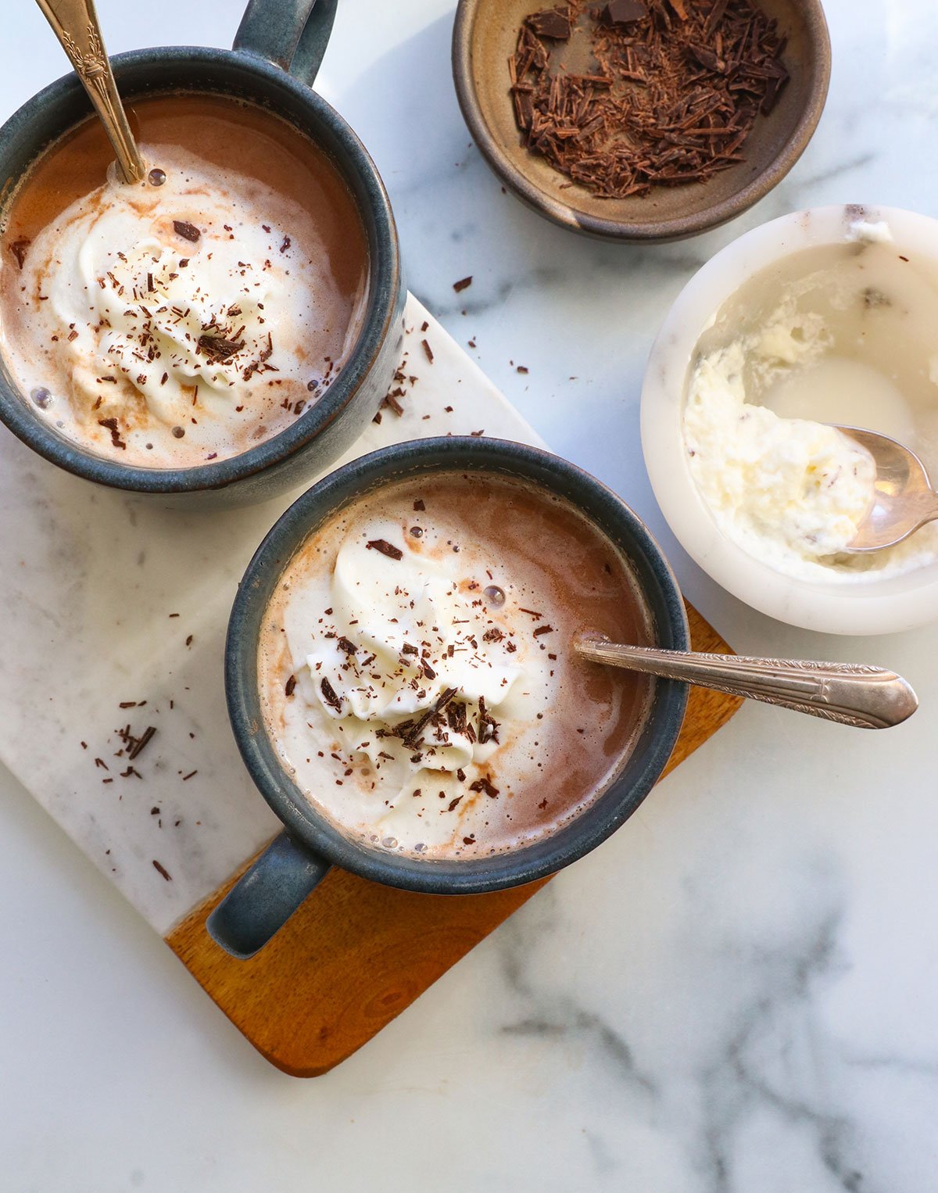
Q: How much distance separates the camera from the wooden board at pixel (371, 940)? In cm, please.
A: Around 37.6 cm.
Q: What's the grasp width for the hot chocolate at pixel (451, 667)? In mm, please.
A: Around 89 mm.
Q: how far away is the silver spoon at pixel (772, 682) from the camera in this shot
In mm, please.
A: Around 305 mm.
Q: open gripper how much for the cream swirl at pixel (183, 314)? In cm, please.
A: Around 7.3 cm.
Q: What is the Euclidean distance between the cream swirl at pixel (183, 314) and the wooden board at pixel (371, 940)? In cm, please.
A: Around 16.2 cm.
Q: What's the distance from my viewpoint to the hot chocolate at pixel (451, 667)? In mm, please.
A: Around 334 mm.
